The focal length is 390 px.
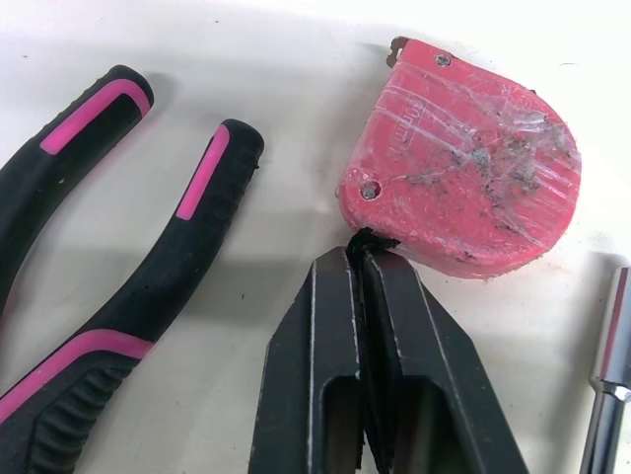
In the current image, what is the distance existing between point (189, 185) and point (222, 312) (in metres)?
0.034

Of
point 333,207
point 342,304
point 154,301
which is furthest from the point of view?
point 333,207

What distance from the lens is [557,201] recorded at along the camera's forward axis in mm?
96

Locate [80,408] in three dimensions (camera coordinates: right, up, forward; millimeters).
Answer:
(-50, -37, 82)

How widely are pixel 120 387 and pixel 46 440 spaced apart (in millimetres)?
18

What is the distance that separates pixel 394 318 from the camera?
0.065 m

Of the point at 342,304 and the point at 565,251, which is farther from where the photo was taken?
the point at 565,251

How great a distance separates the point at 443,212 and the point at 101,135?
0.308 ft

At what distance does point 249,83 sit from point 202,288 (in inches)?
2.76

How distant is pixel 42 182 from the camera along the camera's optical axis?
0.099 metres

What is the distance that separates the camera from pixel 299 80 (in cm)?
13.0

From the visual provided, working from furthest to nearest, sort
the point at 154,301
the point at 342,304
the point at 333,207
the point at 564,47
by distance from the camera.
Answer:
the point at 564,47 > the point at 333,207 > the point at 154,301 > the point at 342,304

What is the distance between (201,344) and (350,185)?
0.175 feet

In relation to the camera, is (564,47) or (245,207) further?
(564,47)

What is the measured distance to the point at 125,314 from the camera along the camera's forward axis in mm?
88

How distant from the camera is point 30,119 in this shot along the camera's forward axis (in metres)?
0.116

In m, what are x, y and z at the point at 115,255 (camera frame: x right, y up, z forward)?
(-0.053, -0.005, 0.102)

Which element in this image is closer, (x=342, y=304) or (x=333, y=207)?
(x=342, y=304)

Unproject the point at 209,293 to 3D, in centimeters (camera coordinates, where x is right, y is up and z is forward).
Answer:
(-2.7, -1.5, 10.0)

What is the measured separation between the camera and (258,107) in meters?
0.124

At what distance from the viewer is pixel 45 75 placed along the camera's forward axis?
123 mm

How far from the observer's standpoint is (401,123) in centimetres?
10.2

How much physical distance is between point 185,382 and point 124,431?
0.054ft
